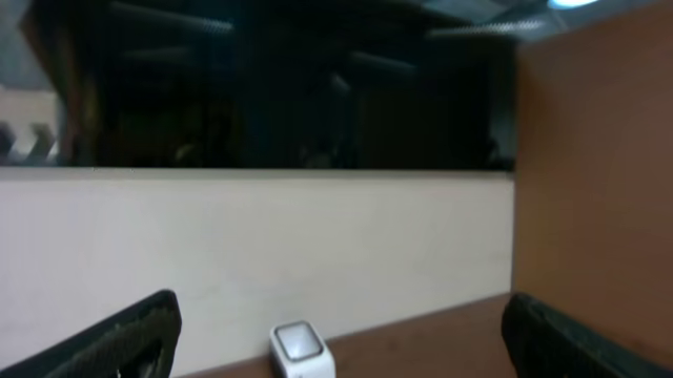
> Farther one, pixel <557, 359> or pixel <511, 155>?
Pixel <511, 155>.
> Depth to pixel <169, 90>, please.
57.4 cm.
> Checking: how far is pixel <511, 155> from pixel <613, 272>?
40.0 cm.
> How far does pixel <402, 130> lie from the point of view of this shot?
82.4 cm.
